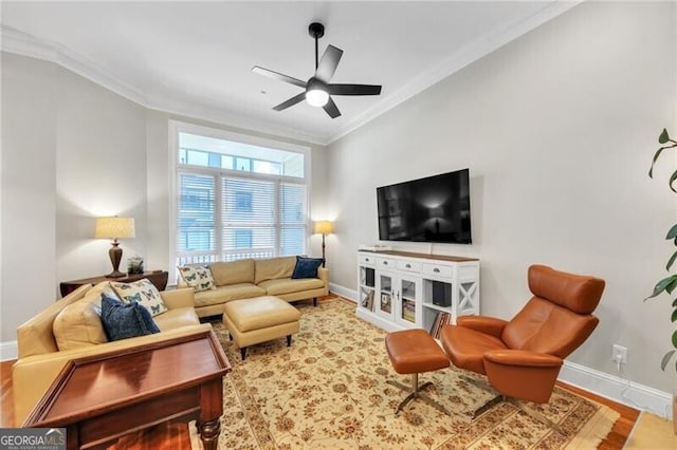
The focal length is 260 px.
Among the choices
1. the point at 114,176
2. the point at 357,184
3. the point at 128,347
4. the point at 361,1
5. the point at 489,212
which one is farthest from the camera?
the point at 357,184

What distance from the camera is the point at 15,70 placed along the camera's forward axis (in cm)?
276

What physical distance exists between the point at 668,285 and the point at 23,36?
5.64 meters

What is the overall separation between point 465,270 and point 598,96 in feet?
5.91

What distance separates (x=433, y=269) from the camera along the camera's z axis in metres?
2.90

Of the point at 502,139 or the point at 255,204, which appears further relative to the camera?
the point at 255,204

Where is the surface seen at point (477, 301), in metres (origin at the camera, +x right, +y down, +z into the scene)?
(1.50, 0.83, 2.86)

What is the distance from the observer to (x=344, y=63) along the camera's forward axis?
10.4 feet

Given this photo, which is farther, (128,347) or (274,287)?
(274,287)

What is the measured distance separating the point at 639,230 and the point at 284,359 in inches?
124

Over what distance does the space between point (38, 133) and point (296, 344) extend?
3.65 metres

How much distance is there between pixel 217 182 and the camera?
4617mm

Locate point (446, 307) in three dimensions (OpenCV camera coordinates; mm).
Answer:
(1166, 893, 2840)

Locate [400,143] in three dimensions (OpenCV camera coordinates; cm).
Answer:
(92, -121, 391)

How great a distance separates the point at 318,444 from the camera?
165 cm

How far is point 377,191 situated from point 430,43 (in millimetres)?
1981

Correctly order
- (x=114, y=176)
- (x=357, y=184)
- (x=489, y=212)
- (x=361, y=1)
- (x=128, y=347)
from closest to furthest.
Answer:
(x=128, y=347) → (x=361, y=1) → (x=489, y=212) → (x=114, y=176) → (x=357, y=184)

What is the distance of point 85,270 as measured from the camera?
3.23 metres

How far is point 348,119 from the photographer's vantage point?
4.83 m

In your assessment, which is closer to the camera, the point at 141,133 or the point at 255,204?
the point at 141,133

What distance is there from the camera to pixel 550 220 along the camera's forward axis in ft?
7.75

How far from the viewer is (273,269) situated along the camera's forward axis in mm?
4590

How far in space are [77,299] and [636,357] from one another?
166 inches
